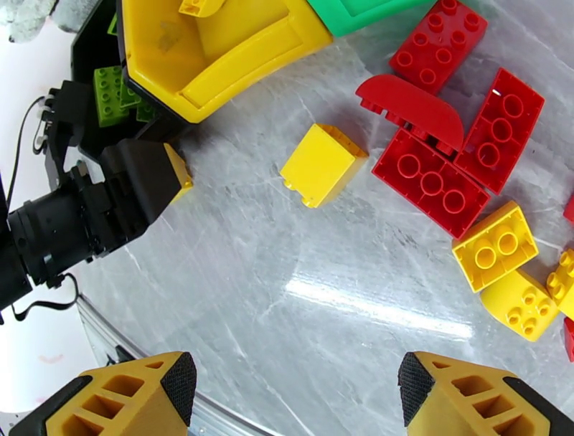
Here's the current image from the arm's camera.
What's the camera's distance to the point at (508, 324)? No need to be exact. The range from the camera to the point at (508, 324) is 6 inches.
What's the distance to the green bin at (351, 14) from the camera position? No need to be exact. From the lens, the green bin at (351, 14) is about 5 inches away.
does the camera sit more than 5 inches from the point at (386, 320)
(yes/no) yes
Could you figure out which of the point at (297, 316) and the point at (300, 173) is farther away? Looking at the point at (297, 316) and the point at (300, 173), the one further back is the point at (297, 316).
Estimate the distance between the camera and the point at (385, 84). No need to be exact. Along the camera's viewing axis, the point at (385, 84) is 6 inches out.
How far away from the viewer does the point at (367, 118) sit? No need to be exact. The distance from the camera to the point at (367, 118) is 7 inches.
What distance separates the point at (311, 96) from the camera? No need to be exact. The point at (311, 96) appears at a camera distance of 8 inches.
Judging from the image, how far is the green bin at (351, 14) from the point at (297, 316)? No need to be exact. Measured point to point, the green bin at (351, 14) and the point at (297, 316) are 9 inches apart.
